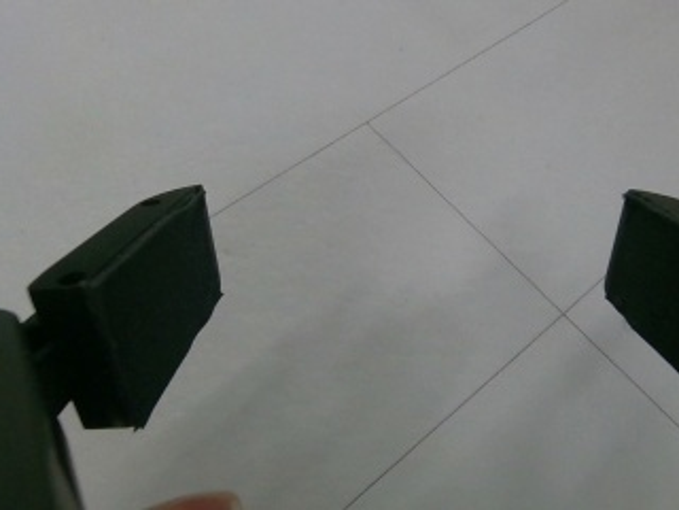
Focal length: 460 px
Between the spot at pixel x=433, y=149 and the spot at pixel x=540, y=487, what's the distance? Give it in meters. Reply in plain English. Answer: ~0.107 metres
Point to the table. Answer: x=378, y=96
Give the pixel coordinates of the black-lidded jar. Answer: I can't spot any black-lidded jar.
